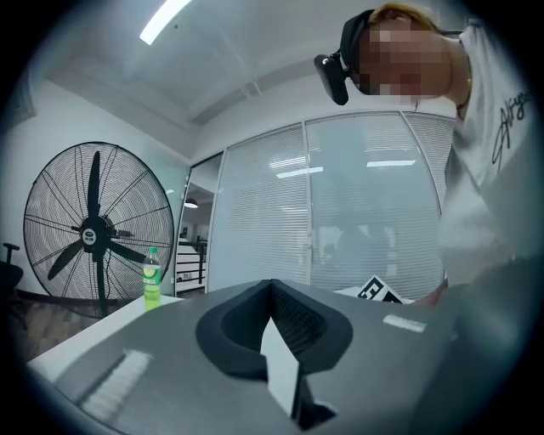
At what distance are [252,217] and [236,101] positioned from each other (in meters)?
2.328

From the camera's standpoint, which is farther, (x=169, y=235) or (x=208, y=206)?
(x=208, y=206)

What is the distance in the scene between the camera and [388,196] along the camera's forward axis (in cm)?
76.8

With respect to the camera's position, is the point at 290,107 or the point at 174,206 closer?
the point at 290,107

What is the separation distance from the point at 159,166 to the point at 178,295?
225.3 centimetres

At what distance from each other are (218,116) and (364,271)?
3.262 meters

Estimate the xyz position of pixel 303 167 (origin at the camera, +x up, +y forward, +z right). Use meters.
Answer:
(0.450, 1.113, 0.280)

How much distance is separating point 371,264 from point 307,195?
0.717m

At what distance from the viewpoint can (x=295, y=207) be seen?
106.6 cm

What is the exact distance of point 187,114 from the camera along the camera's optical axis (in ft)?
6.020

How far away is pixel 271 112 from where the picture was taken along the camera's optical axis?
146.4cm

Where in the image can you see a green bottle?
[151, 285]

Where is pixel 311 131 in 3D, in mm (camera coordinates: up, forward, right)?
(893, 1160, 407)

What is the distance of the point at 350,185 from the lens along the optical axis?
0.907 m

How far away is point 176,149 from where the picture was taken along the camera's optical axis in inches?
71.92

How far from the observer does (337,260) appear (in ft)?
2.762

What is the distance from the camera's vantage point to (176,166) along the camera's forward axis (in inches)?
70.87

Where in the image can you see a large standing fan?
[94,227]

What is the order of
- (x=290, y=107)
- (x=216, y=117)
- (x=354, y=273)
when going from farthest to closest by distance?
(x=216, y=117) → (x=290, y=107) → (x=354, y=273)
